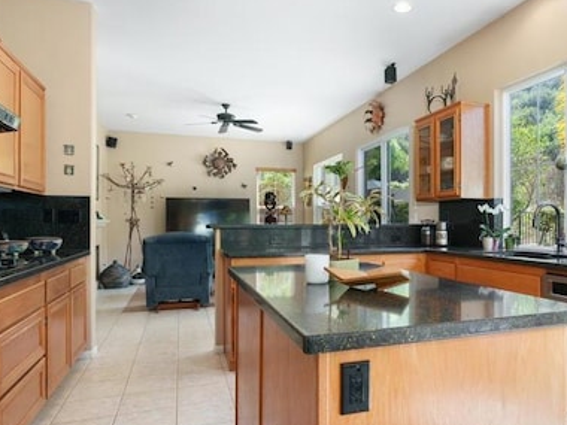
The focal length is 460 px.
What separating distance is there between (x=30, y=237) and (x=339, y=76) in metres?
3.55

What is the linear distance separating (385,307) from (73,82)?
12.0ft

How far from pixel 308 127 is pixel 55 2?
5020 mm

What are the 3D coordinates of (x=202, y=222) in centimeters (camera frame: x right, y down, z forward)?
(-150, 20, 921)

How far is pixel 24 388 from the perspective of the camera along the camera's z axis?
98.4 inches

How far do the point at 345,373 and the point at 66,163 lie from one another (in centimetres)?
364

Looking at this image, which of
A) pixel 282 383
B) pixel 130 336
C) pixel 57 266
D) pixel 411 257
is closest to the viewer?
pixel 282 383

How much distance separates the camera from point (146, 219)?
9255mm

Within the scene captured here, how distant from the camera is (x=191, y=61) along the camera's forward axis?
5.26 meters

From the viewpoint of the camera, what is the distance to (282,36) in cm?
439

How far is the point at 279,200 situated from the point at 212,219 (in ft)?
5.00

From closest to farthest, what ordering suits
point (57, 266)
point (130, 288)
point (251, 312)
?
point (251, 312) < point (57, 266) < point (130, 288)

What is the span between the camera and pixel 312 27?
4.14m

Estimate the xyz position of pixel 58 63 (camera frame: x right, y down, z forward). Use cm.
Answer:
(-174, -119, 402)

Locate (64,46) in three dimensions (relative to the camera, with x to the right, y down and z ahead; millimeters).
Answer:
(-1692, -1316, 4006)

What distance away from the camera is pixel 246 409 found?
79.0 inches

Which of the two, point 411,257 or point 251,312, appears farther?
point 411,257

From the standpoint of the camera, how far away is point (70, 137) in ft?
13.2

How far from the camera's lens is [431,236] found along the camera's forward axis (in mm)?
4555

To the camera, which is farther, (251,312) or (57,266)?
(57,266)

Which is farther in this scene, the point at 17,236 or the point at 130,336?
the point at 130,336

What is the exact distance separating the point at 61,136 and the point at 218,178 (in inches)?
222

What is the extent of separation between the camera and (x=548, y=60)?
3.14 meters
